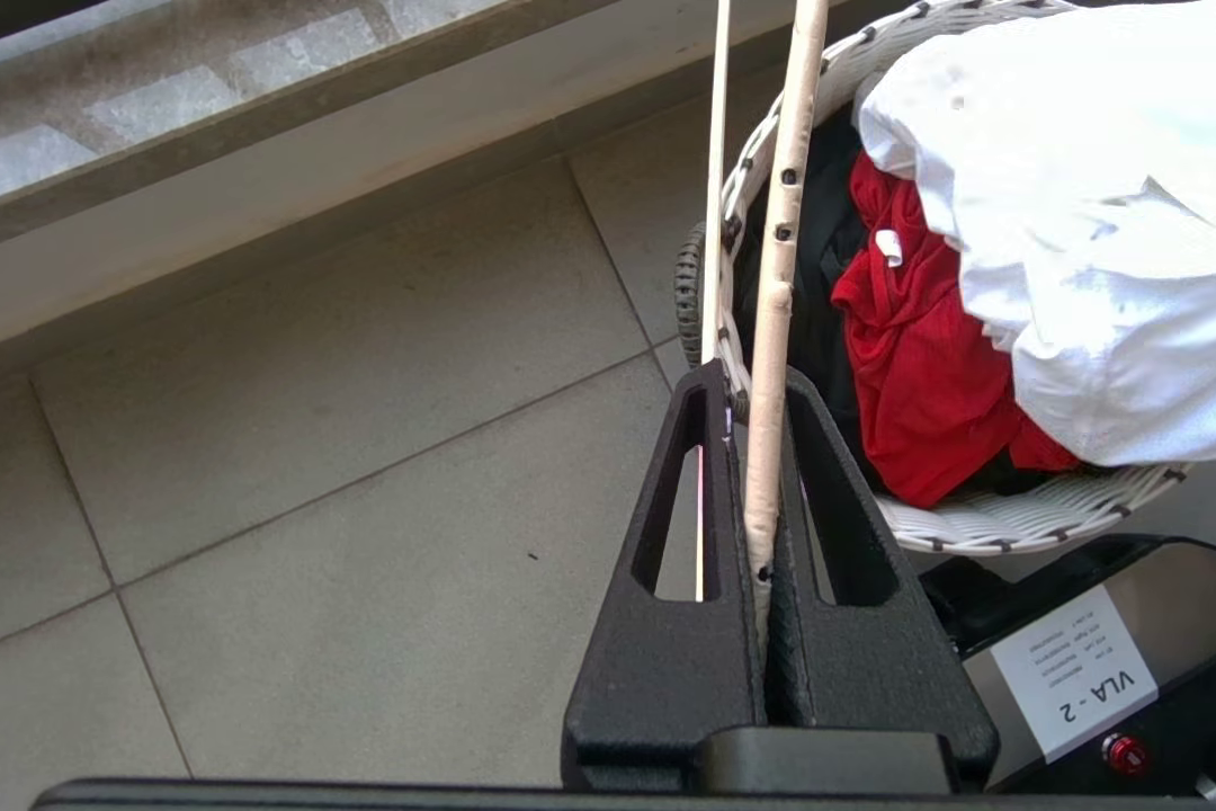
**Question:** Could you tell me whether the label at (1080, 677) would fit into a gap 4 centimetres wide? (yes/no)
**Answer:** no

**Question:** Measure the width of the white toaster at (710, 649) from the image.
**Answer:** I'd need a view that shows the white toaster, and this one doesn't.

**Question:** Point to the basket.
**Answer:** (1025, 519)

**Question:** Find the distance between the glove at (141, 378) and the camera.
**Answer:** The camera can't see the glove from here.

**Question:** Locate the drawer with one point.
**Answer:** I don't see any drawer in this image.

